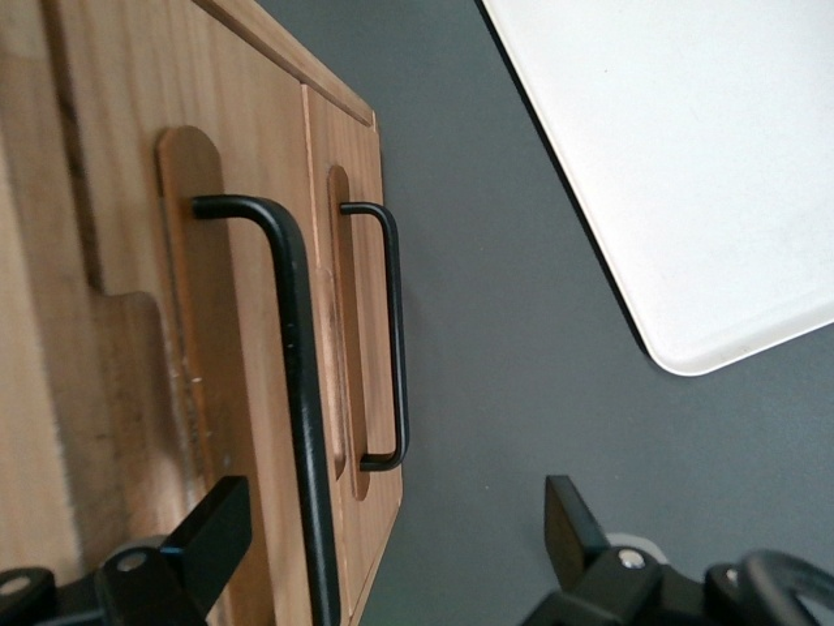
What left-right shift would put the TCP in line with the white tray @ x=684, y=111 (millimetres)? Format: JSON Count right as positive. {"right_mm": 206}
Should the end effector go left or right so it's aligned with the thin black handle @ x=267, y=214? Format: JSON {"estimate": "left"}
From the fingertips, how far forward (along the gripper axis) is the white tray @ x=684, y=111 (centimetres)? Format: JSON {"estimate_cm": 24.7}
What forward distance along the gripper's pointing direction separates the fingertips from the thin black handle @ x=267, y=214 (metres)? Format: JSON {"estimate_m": 0.008}
